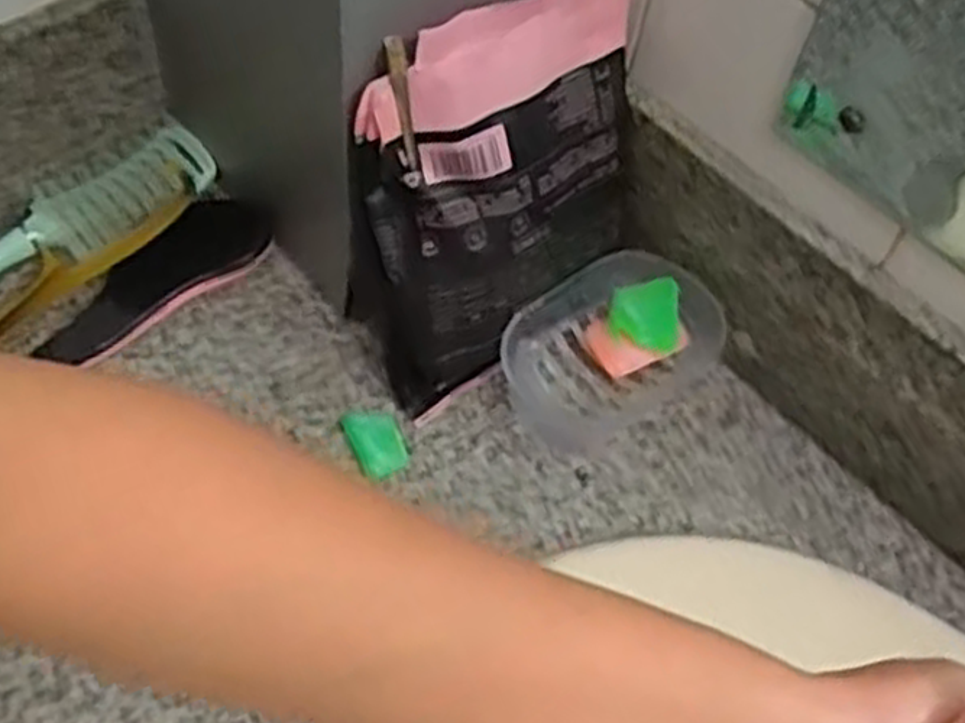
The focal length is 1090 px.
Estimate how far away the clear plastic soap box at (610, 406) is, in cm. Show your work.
Opposite edges: (514, 412), (705, 285)
Real size ≈ 15.2 cm
Size in the image = √((705 − 514)² + (412 − 285)²) = 229 px
Depth = focal length × real size ÷ size in the image = 1090 × 15.2 ÷ 229 = 72.3 cm
